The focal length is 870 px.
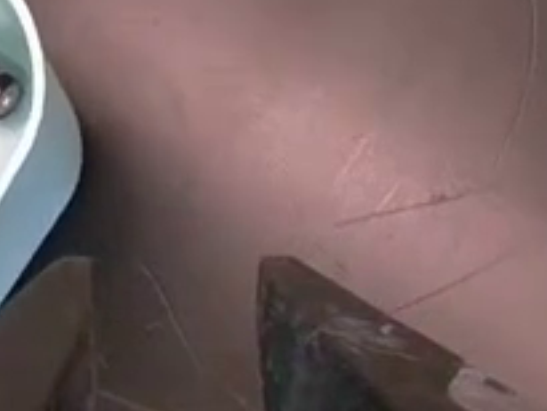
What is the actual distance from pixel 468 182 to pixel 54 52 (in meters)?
0.129

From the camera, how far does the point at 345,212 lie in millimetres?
255

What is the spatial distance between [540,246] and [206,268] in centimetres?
8.9

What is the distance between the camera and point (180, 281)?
25.6cm

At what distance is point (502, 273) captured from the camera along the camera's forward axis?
24.9 centimetres

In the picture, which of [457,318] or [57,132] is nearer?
[57,132]

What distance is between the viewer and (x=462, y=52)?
259 mm

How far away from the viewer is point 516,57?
25.8 cm

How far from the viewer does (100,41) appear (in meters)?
0.269

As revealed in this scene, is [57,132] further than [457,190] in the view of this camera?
No

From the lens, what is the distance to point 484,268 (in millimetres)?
250

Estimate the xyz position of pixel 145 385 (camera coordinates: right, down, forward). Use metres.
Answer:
(-0.037, 0.052, 0.252)

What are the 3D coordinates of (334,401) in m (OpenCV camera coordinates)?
(0.005, 0.017, 0.081)

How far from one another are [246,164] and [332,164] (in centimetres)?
2.4

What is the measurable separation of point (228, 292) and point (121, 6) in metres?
0.096

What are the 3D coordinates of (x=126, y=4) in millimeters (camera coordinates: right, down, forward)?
(-46, -64, 270)

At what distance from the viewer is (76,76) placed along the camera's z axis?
0.268 meters

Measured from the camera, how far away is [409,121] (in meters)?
0.258

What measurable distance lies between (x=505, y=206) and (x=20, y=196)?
0.432ft

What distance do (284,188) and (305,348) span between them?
0.562 ft
